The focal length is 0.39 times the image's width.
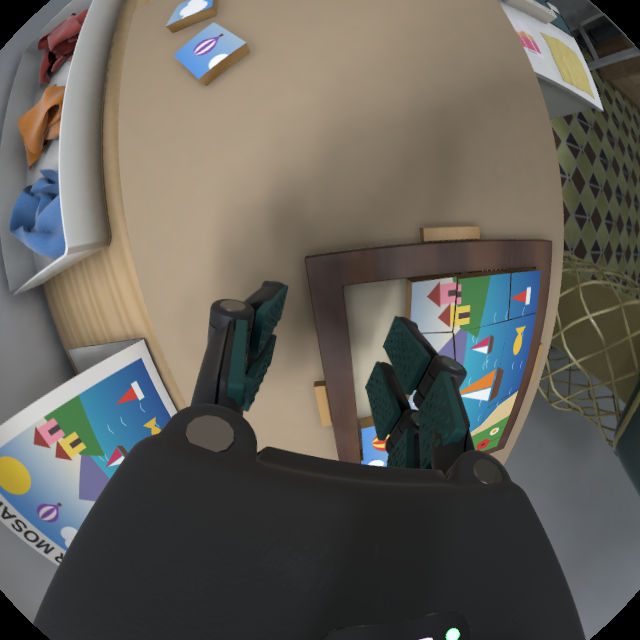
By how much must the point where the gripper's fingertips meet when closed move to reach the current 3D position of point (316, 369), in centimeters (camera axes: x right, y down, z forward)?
(-0.8, 2.5, 8.8)

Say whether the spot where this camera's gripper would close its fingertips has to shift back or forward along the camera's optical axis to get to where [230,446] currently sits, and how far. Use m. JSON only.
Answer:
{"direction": "back", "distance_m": 0.093}

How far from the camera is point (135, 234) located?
17.3 cm

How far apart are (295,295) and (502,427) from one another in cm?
27.4

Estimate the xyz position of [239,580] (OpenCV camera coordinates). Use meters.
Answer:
(-0.008, 0.027, 0.015)

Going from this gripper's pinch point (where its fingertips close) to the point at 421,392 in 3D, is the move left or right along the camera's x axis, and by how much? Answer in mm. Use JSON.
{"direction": "right", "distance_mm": 36}

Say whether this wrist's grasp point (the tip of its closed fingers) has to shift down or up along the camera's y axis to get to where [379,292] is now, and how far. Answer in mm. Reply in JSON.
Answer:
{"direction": "up", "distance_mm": 38}

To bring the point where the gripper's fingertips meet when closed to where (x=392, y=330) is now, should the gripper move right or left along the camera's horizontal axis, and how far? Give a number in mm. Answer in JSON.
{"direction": "right", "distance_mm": 34}

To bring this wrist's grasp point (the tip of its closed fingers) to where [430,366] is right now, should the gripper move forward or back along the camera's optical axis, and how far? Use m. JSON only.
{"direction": "back", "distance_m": 0.035}

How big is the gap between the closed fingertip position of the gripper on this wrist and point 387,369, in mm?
36

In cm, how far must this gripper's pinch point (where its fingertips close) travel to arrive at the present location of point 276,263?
9.0

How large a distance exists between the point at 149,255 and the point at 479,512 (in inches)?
9.81

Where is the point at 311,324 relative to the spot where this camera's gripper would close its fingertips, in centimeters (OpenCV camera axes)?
(-1.2, -1.4, 7.3)

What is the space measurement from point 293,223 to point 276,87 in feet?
0.375

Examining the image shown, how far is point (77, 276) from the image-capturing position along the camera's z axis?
0.196 m

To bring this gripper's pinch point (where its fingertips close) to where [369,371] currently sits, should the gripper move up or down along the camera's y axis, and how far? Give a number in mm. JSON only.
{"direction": "down", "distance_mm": 27}

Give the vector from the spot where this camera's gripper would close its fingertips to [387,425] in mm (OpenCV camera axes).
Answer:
(26, 31, -21)

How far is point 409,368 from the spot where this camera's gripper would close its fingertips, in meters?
0.042

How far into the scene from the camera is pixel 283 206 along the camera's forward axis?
168mm

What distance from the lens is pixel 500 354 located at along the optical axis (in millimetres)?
185
